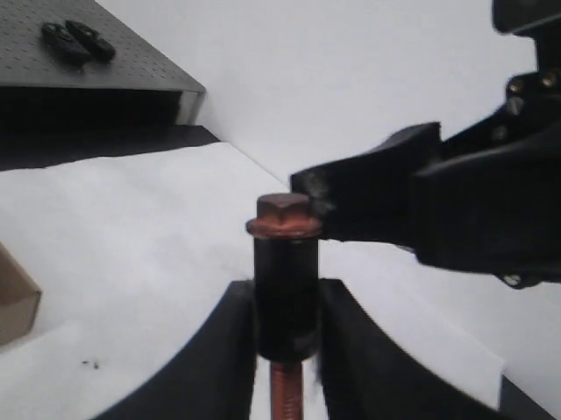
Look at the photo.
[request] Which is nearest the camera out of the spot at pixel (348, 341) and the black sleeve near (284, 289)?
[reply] spot at pixel (348, 341)
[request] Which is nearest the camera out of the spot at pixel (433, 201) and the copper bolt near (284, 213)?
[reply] copper bolt near (284, 213)
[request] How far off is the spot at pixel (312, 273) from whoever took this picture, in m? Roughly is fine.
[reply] 0.11
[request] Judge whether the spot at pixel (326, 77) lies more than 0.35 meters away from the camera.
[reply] Yep
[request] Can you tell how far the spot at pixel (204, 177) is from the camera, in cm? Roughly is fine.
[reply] 69
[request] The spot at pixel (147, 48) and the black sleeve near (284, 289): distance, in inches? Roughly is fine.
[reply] 33
